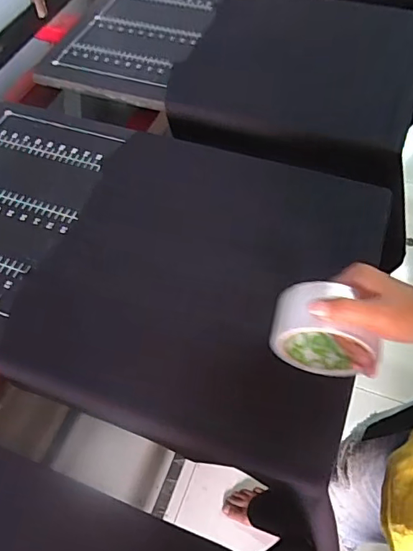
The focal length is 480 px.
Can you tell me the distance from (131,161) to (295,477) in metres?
0.447

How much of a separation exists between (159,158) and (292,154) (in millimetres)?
201

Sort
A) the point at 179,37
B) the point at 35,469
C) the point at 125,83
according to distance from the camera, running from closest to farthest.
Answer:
the point at 35,469, the point at 125,83, the point at 179,37

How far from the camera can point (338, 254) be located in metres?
0.630

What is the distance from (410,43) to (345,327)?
29.49 inches

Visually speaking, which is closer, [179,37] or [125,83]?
[125,83]

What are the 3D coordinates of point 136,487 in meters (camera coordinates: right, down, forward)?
(-0.180, 0.536, 1.149)

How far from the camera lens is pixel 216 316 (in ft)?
1.736

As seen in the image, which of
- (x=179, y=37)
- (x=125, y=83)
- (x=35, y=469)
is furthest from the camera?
(x=179, y=37)

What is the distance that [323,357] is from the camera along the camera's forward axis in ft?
1.609

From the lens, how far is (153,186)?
63.5cm

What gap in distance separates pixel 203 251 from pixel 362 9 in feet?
2.031

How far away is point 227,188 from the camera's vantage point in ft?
2.065

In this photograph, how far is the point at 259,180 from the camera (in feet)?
2.058

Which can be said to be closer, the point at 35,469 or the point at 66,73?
the point at 35,469

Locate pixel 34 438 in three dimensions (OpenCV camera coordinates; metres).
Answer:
(-0.404, 0.385, 1.050)

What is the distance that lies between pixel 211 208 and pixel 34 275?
0.237 m

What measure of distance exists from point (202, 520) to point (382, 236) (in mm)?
779

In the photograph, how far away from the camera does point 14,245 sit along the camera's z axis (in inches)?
22.37

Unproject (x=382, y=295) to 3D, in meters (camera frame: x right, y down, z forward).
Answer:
(0.146, 0.020, 0.421)

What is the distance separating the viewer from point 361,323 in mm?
412

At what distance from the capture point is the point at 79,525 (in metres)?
0.373
